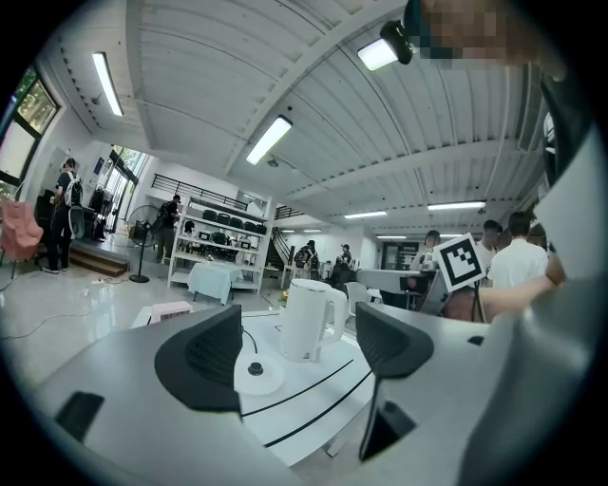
- Let me know the depth of the surface at column 304, row 235. Reply in plain English.
- It's about 19.0 ft away.
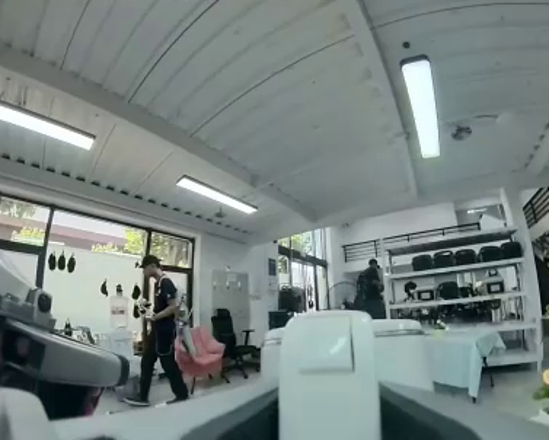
- Let me know the depth of the surface at column 490, row 338. Reply in plain English.
- It's about 4.0 ft away.
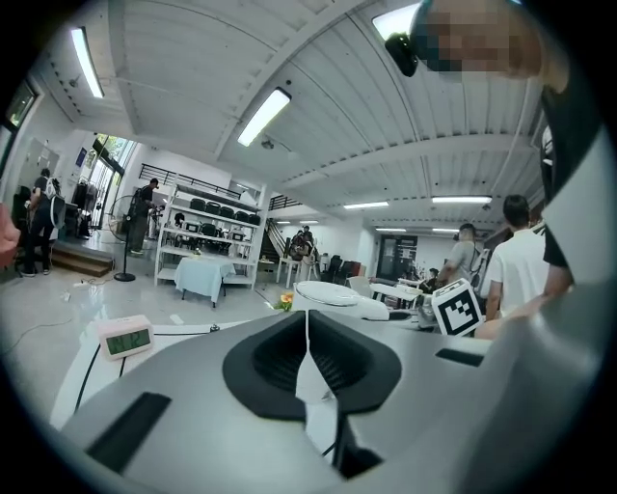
- Let me know the depth of the surface at column 256, row 296. Reply in plain English.
- It's about 9.0 ft away.
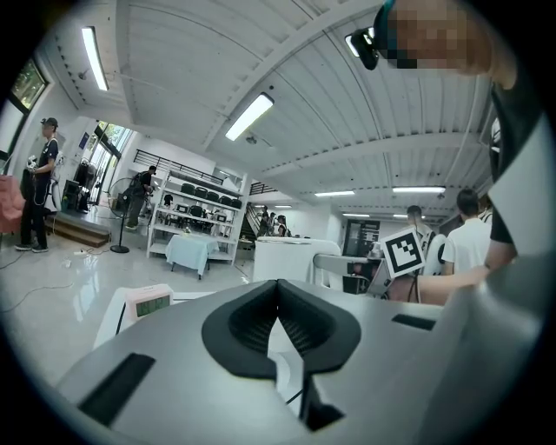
- Let me know the depth of the surface at column 306, row 200. Reply in plain English.
- It's about 15.4 ft away.
